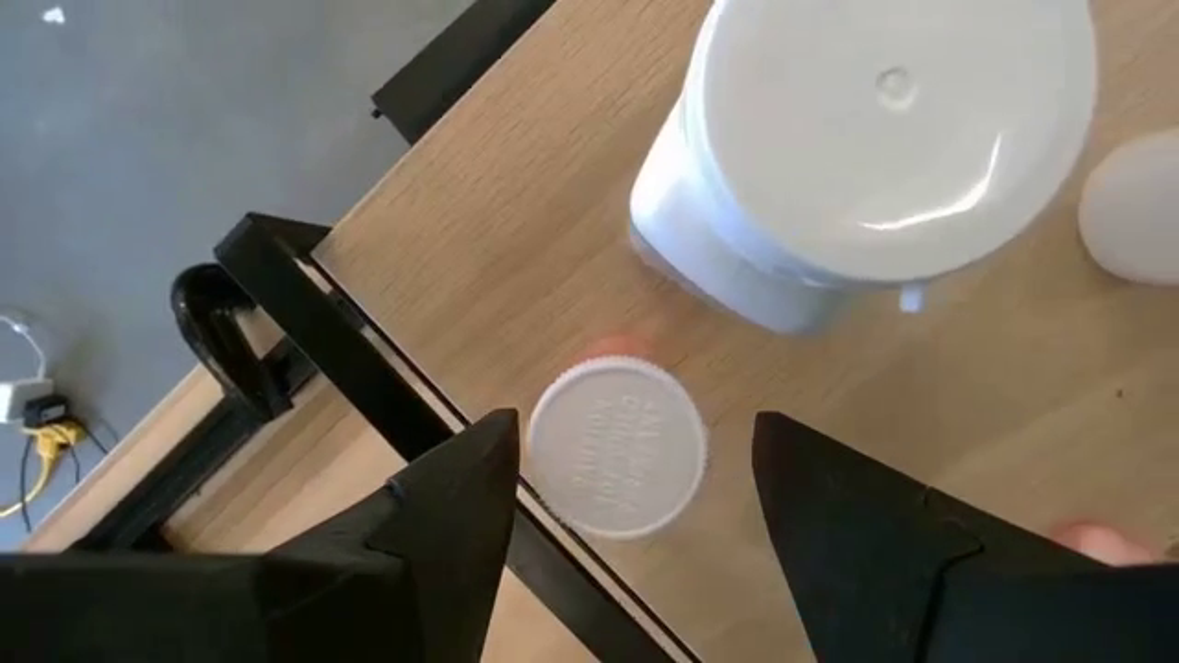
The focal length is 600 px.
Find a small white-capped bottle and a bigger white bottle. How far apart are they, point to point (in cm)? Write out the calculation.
Small white-capped bottle: at (618, 448), depth ≈ 9.6 cm
Bigger white bottle: at (866, 157), depth ≈ 5.9 cm
Offset across the image ≈ 4.3 cm
Depth offset = 9.6 - 5.9 = 3.7 cm
Straight-line distance = √(offset across the image² + depth offset²) = √(4.3² + 3.7²) = 5.7 cm
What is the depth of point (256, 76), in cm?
113.7
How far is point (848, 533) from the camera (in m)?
0.075
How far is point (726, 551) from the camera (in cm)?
15.0
